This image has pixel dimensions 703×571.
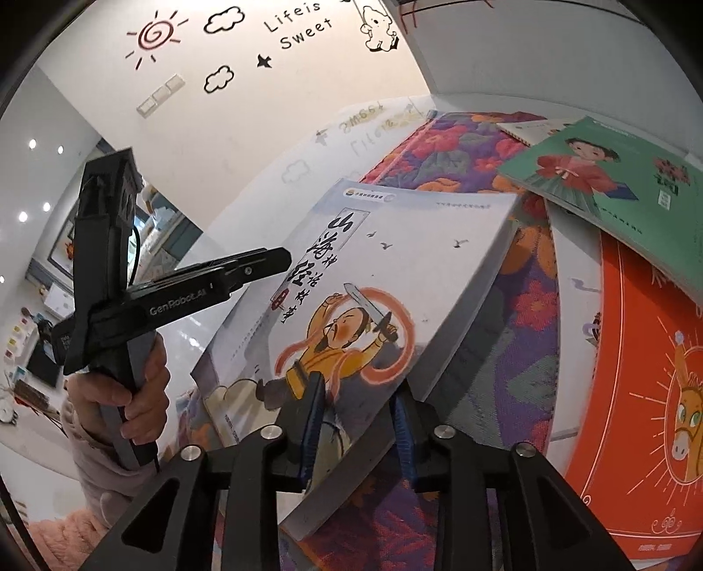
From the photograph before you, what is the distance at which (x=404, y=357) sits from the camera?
0.11 metres

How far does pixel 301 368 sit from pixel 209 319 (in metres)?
0.19

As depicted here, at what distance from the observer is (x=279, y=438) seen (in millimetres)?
75

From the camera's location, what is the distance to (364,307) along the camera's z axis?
0.14 m

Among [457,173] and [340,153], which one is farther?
[340,153]

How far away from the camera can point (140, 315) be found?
0.381 feet

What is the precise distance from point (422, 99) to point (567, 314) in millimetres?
432

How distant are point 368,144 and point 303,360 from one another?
294 mm

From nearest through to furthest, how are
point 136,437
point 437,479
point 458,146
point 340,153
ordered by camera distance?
point 437,479, point 136,437, point 458,146, point 340,153

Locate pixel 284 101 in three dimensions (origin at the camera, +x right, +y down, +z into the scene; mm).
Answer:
(-365, -1128, 1100)

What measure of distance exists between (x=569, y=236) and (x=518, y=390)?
0.306 feet

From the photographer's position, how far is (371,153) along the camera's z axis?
0.925 ft

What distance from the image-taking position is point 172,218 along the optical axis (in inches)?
46.33

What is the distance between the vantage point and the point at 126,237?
0.12 m

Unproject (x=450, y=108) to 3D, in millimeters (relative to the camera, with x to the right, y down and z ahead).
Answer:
(131, -270, 269)

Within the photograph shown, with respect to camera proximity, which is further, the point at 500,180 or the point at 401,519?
the point at 500,180

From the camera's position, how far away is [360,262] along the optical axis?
0.523 feet

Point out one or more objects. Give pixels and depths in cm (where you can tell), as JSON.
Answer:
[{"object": "thick white book", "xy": [396, 264], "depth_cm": 14.1}, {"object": "floral cloth", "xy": [519, 330], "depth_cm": 11.1}, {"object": "green book", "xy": [615, 185]}]
